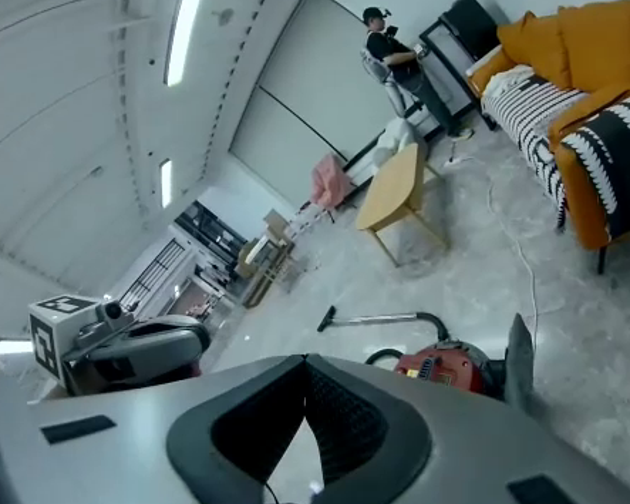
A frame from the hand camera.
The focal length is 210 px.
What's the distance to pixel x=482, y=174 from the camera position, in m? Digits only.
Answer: 1.36
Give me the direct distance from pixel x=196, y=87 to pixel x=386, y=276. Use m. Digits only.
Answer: 3.31
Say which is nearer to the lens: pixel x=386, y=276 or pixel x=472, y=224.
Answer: pixel x=472, y=224
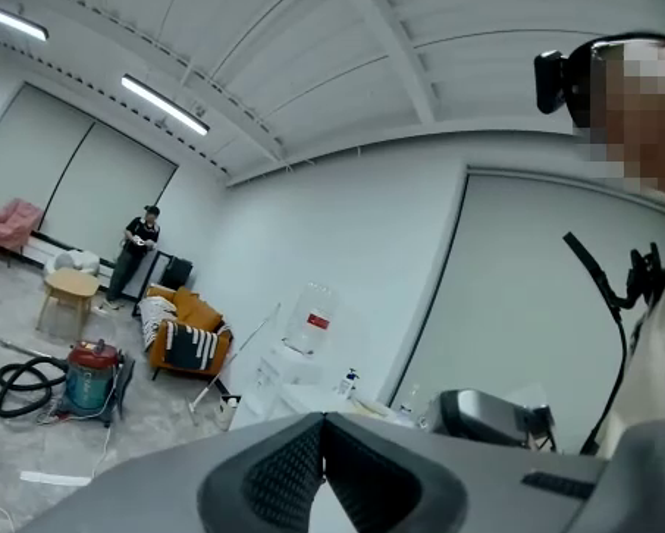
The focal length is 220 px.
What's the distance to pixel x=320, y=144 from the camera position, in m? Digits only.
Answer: 2.35
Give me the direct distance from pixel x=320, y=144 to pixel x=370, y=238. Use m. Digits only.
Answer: 1.41
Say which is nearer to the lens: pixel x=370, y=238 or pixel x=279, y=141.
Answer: pixel x=370, y=238
